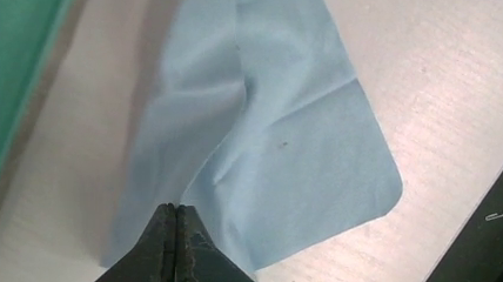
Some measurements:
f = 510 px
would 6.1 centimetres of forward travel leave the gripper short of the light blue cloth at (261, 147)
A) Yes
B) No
B

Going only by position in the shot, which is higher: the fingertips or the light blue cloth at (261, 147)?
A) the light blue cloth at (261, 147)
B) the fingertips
A

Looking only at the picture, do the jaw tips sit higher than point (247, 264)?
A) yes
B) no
A

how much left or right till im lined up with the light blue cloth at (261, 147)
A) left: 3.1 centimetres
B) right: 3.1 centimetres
B

